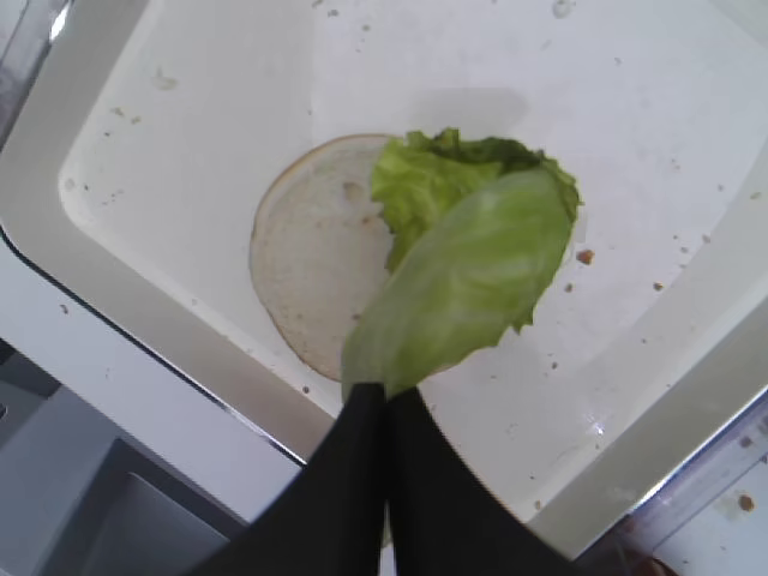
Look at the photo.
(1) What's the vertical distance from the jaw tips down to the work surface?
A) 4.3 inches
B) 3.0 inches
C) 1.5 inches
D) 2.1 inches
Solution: A
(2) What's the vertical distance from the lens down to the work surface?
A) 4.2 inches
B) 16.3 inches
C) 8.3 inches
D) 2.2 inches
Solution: C
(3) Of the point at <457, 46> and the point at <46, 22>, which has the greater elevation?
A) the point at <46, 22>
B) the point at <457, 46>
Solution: A
